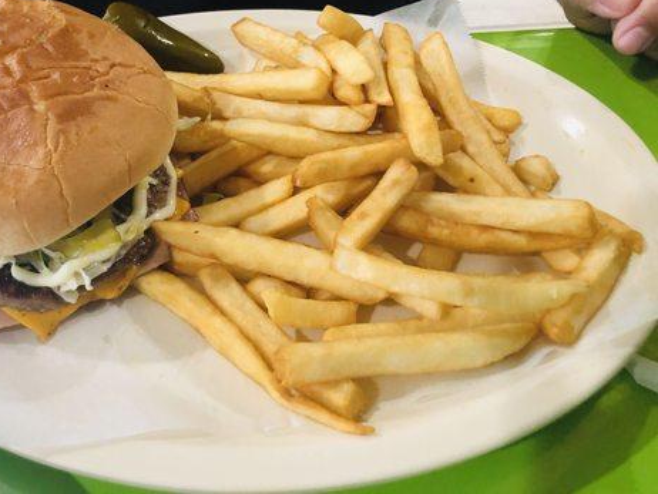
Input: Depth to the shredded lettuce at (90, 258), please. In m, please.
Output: 0.395 meters
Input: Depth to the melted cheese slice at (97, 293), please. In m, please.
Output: 0.408 meters
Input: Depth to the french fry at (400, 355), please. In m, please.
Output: 0.364 meters
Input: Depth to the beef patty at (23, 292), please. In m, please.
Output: 0.396 meters
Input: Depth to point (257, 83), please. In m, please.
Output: 0.446 meters
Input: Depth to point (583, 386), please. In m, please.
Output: 0.367 meters
